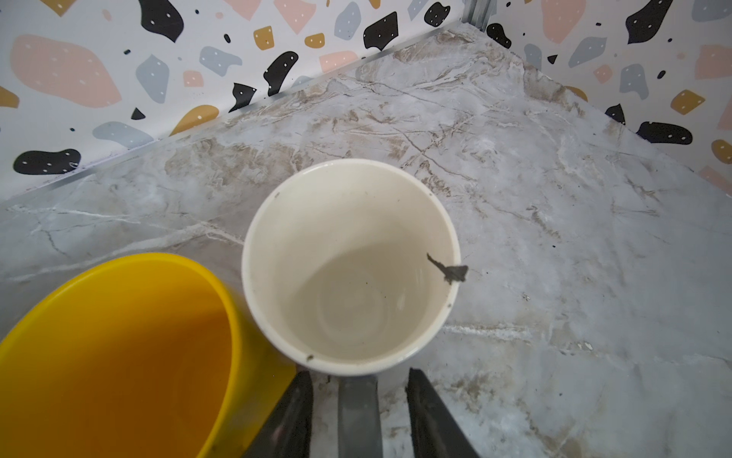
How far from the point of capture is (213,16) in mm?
247

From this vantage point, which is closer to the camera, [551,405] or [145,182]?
[551,405]

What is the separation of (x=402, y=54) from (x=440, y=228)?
1.054ft

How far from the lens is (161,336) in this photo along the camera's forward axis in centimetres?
13.1

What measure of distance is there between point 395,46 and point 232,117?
9.77 inches

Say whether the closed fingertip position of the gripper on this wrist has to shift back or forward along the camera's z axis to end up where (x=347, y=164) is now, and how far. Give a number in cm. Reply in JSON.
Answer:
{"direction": "forward", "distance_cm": 2.0}

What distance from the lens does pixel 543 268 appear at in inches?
7.91

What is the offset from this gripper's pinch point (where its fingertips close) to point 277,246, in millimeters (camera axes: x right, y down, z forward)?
(-35, -48, 16)

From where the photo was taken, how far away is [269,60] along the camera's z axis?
300mm

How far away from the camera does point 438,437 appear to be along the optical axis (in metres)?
0.06

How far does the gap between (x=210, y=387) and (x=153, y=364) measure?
3.7cm

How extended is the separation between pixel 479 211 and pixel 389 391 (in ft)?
0.51

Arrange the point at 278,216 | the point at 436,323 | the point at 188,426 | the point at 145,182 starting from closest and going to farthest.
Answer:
the point at 436,323, the point at 278,216, the point at 188,426, the point at 145,182

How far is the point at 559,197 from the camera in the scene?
0.23 m

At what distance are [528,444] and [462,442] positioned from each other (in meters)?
0.14

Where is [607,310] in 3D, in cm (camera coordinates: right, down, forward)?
(18.0, 4.7, 18.6)

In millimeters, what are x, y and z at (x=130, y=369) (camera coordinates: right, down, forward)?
(-108, 56, 119)

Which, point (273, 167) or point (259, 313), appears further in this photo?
point (273, 167)

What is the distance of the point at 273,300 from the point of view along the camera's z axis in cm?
10.0

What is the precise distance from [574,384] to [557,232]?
108mm

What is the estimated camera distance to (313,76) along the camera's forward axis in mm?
340

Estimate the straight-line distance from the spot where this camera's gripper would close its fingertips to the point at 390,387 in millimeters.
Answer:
83

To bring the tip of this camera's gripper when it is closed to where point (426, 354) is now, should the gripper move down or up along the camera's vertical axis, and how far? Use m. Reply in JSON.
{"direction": "down", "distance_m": 0.021}

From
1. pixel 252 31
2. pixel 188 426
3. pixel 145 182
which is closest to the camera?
pixel 188 426

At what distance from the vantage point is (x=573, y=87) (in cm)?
35.3

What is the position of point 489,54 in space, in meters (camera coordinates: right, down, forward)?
(0.166, -0.225, 0.331)

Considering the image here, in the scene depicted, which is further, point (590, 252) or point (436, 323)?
point (590, 252)
